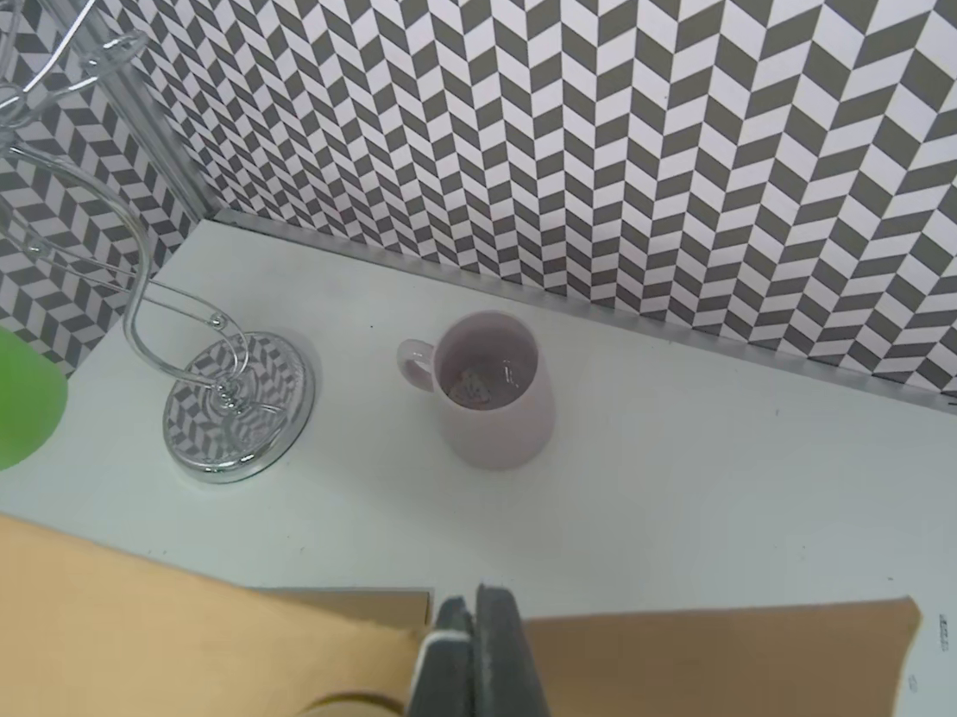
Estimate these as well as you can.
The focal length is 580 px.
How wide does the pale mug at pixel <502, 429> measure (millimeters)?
About 97mm
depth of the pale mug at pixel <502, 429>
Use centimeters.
About 45.2cm
